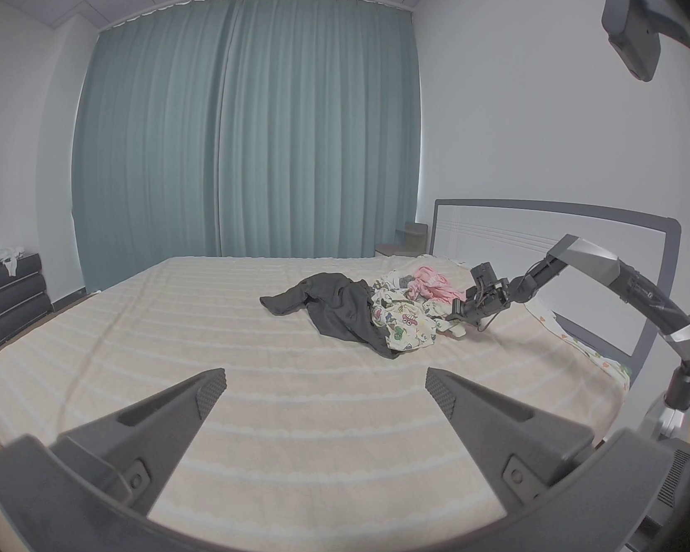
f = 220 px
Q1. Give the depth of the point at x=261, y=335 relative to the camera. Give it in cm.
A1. 56.2 cm

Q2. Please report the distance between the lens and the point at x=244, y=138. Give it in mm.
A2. 1356 mm

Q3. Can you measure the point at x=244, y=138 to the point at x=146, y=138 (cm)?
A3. 88.5 cm

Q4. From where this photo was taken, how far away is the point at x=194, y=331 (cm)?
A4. 52.9 cm

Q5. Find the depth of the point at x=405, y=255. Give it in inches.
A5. 65.9 in

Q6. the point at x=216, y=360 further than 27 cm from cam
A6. yes

